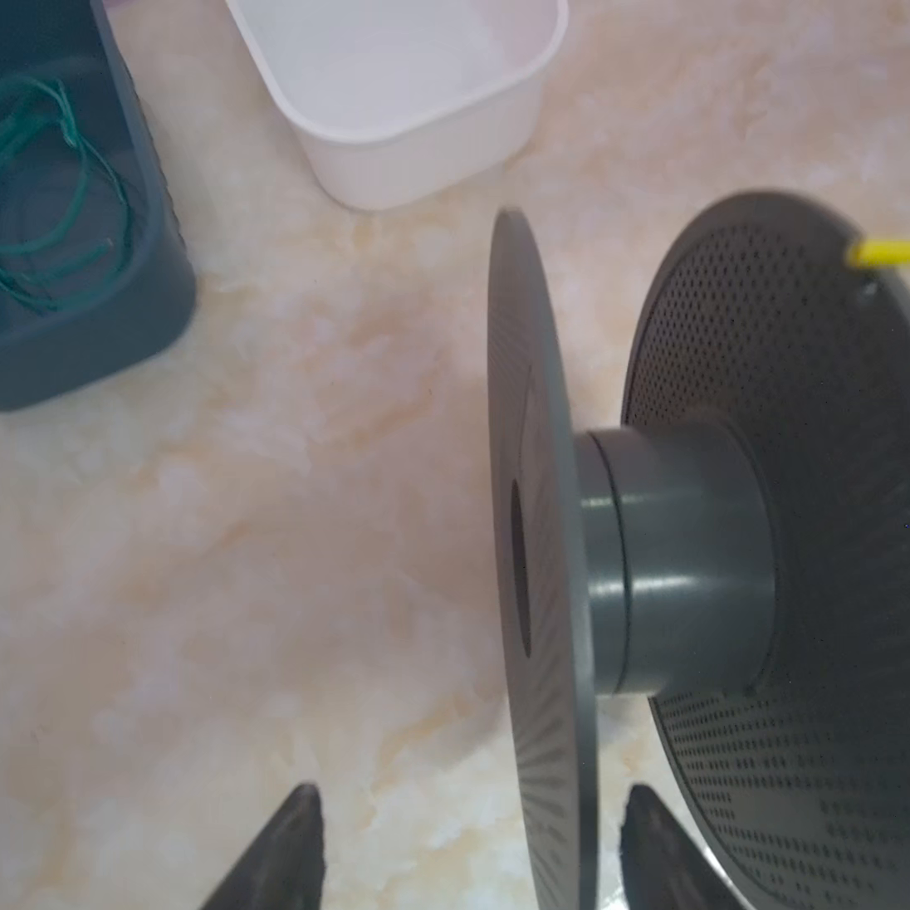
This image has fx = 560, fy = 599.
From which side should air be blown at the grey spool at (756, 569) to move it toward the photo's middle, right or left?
right
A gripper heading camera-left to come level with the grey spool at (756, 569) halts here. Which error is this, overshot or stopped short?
overshot
